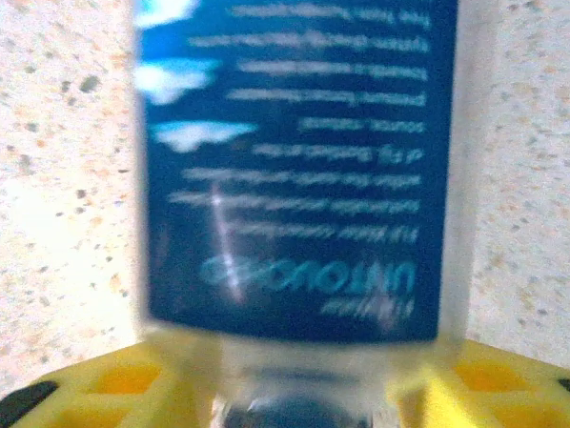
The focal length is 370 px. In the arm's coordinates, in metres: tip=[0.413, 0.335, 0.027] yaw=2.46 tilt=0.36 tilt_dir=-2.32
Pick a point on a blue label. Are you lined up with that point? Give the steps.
Blue label: at (312, 263)
Spot straight below the gripper: (303, 341)
Error right in the picture: about 0.001 m
Error up in the picture: about 0.029 m
Picture right, in the arm's axes = (cos(yaw), sin(yaw)) = (cos(2.46), sin(2.46)) = (-0.777, 0.630)
Picture up, in the arm's axes = (-sin(yaw), cos(yaw)) = (-0.630, -0.777)
Move = error right * picture right + error up * picture up = 0.001 * (-0.777, 0.630) + 0.029 * (-0.630, -0.777) = (-0.019, -0.022) m
Target = tip + move = (0.413, 0.335) + (-0.019, -0.022) = (0.394, 0.313) m
Distance to move = sqrt((-0.019)^2 + (-0.022)^2) = 0.029 m
Lined up (within 0.02 m)? 0.029 >= 0.02, so no
